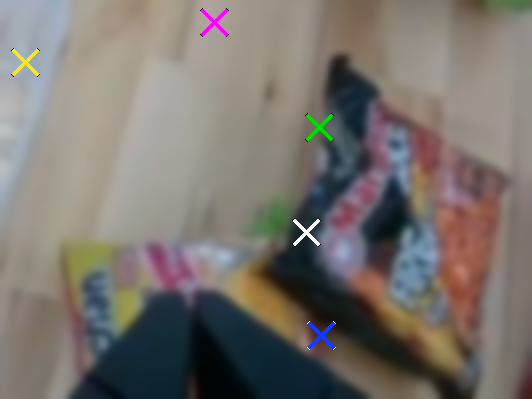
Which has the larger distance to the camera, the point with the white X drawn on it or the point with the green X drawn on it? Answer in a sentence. Between the point with the white X drawn on it and the point with the green X drawn on it, the one lying at greater depth is the point with the green X drawn on it.
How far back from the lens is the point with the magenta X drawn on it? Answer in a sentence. The photo places the point with the magenta X drawn on it at a depth of 422 millimetres.
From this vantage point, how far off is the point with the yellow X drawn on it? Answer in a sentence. The camera is separated from the point with the yellow X drawn on it by 376 millimetres.
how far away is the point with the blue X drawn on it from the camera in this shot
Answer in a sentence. Measured from the camera, the point with the blue X drawn on it is 365 millimetres away.
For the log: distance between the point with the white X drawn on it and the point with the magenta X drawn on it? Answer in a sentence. The point with the magenta X drawn on it lies at a distance from the point with the white X drawn on it of about 161 millimetres.
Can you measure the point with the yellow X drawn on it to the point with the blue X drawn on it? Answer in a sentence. The straight-line distance between the point with the yellow X drawn on it and the point with the blue X drawn on it is 215 millimetres.
